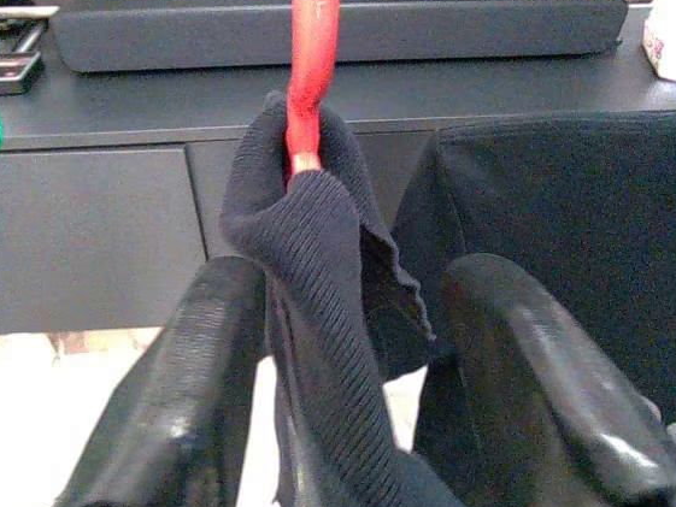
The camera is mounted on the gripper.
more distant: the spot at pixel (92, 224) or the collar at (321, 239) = The spot at pixel (92, 224)
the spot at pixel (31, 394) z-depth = 86.7 cm
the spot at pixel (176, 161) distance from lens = 53.8 cm
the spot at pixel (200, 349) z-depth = 6.5 cm
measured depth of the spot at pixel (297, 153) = 9.4 cm
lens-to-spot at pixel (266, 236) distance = 7.7 cm
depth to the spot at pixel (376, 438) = 7.9 cm
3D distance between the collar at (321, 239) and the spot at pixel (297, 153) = 2.3 cm
